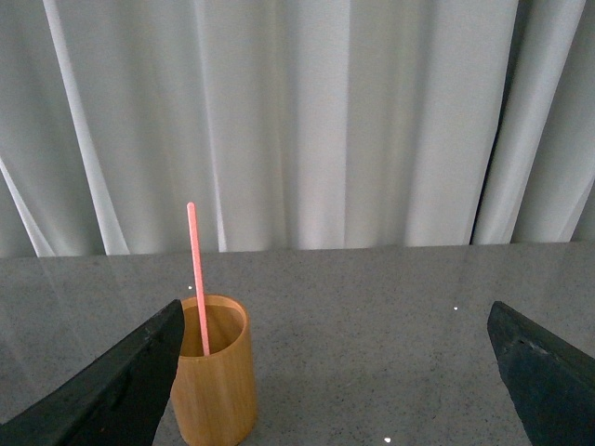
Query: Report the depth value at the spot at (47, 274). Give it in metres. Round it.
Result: 0.61 metres
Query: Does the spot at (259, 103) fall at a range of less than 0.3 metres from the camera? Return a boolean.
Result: false
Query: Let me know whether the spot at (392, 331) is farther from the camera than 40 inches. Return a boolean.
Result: false
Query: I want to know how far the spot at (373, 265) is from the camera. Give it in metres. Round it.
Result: 0.62 metres
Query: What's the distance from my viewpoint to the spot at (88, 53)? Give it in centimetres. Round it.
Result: 48 centimetres
